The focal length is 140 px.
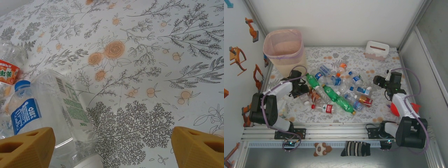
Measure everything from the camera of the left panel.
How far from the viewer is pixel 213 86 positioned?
0.182 metres

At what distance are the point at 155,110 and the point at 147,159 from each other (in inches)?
2.57

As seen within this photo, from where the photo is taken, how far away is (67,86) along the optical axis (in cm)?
22.3

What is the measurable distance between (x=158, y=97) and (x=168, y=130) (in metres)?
0.046

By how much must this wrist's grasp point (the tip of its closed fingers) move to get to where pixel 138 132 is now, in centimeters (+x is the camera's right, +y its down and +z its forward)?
(3.6, 3.5, 10.1)

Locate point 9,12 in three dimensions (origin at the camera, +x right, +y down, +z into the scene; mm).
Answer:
(-332, -230, 442)

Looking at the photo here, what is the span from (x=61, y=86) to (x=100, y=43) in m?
0.118

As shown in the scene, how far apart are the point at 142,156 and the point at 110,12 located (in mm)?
274

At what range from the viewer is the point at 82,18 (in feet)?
1.032

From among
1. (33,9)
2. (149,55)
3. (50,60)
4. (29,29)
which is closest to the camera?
(149,55)

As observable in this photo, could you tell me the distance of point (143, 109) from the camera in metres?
0.203

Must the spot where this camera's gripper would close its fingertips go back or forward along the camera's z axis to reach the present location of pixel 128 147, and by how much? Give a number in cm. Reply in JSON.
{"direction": "forward", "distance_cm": 9.8}

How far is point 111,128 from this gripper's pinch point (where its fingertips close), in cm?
12.0

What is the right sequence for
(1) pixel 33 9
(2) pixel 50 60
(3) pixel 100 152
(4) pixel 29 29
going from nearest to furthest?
(3) pixel 100 152
(2) pixel 50 60
(4) pixel 29 29
(1) pixel 33 9

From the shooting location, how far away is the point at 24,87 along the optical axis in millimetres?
253

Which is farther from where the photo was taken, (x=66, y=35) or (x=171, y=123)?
(x=66, y=35)

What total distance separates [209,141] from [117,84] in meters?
0.167

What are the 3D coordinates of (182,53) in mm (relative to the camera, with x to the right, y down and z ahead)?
(108, -47, 212)

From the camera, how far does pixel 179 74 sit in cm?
20.3

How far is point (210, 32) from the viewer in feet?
0.683

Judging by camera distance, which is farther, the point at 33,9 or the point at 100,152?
the point at 33,9

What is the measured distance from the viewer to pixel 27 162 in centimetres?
6.6

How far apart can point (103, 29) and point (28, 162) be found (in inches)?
10.34

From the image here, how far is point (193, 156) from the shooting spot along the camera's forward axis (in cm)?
7.1

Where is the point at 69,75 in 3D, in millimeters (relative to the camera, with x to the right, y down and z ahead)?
(-85, -17, 272)

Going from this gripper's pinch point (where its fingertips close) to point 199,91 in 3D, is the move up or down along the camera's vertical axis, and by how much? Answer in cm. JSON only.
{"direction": "up", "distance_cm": 2.3}
